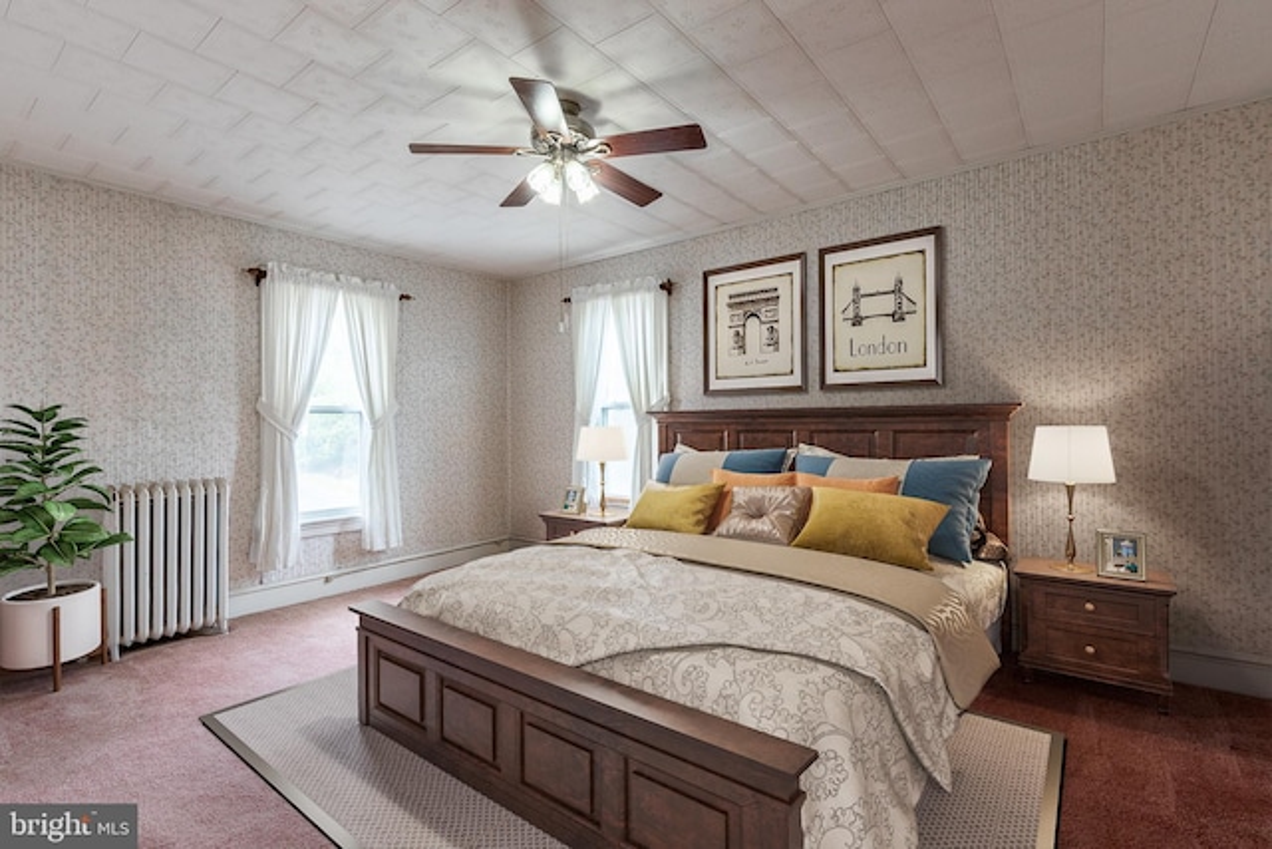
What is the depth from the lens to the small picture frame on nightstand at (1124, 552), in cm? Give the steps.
Edges: (1096, 555), (1145, 555)
Actual size across the view ≈ 22.9 cm
Size in pixels = 1145 − 1096 = 49 px
Focal length ≈ 630 px
Depth = focal length × actual size / size in pixels = 630 × 22.9 / 49 = 294.4 cm
